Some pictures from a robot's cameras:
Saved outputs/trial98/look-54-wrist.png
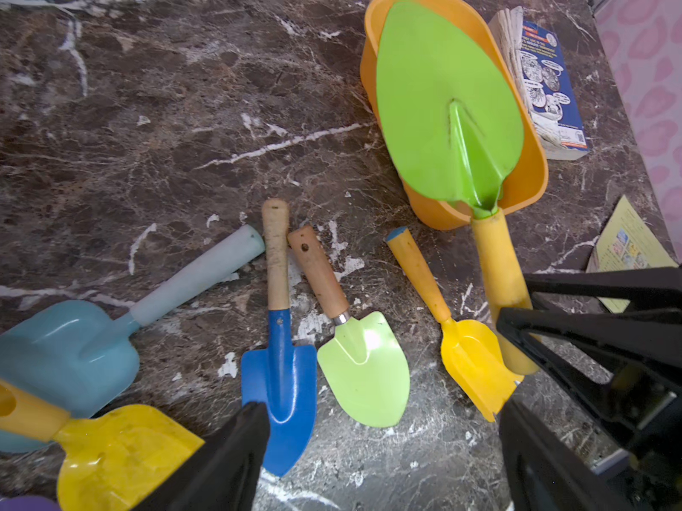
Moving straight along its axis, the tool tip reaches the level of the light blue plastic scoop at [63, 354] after 8.5cm.
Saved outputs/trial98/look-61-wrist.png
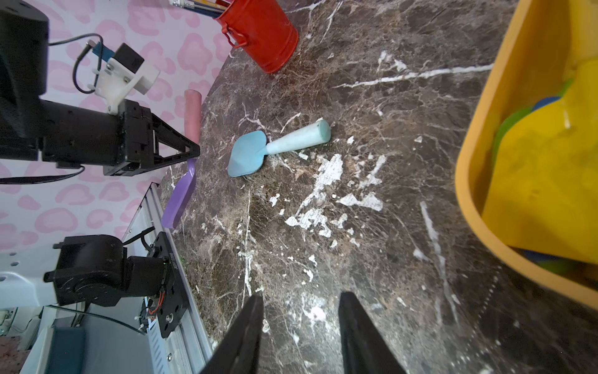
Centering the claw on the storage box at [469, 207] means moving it 9.0cm right and 3.0cm up.
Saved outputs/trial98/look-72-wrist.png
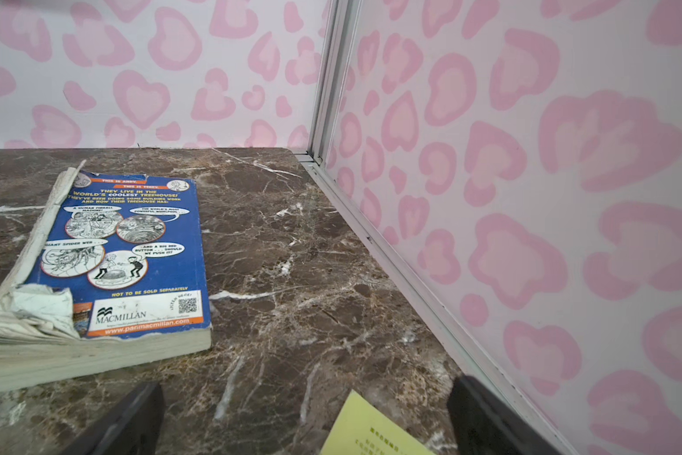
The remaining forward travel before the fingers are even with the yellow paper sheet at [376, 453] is 4.3cm.
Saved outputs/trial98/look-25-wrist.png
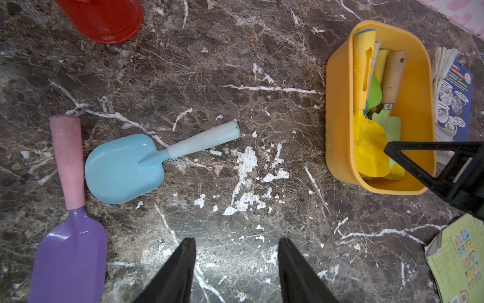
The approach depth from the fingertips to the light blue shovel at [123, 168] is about 12.4cm.
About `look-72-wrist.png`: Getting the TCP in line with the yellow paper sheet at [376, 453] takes 4.5cm right and 10.7cm down.
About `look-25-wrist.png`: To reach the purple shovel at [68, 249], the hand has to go left.
